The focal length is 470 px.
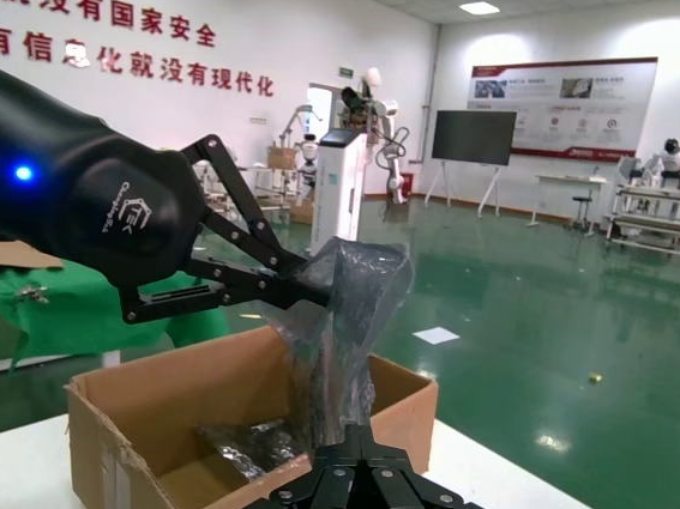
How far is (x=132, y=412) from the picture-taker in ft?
1.721

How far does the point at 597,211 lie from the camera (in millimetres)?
6205

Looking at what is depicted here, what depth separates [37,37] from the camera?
508.5 cm

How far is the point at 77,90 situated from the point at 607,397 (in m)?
5.947

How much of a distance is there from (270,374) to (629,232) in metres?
6.534

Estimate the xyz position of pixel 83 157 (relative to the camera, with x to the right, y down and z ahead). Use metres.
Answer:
(-0.122, -0.046, 0.221)

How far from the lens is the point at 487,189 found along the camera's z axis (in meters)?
6.935

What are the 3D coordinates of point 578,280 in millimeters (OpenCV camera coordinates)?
(2223, 247, 4397)

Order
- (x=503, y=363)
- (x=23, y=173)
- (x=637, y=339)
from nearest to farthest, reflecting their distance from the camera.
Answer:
(x=23, y=173)
(x=503, y=363)
(x=637, y=339)

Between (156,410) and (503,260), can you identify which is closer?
(156,410)

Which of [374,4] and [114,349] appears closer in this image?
[114,349]

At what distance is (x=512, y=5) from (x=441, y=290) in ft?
15.567

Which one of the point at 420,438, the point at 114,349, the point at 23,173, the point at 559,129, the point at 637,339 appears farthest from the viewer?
the point at 559,129

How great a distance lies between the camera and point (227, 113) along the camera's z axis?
6296 millimetres

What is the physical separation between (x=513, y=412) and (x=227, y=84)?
18.142 ft

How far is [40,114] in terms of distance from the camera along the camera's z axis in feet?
0.710

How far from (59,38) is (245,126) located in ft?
7.616

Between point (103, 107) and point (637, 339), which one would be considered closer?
point (637, 339)

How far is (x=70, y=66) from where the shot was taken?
5296 millimetres

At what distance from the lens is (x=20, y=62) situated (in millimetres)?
5043

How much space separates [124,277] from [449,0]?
741.1 cm

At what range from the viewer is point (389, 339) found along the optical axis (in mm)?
2856

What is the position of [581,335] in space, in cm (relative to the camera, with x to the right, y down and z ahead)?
(160.8, 54.5, 313.7)
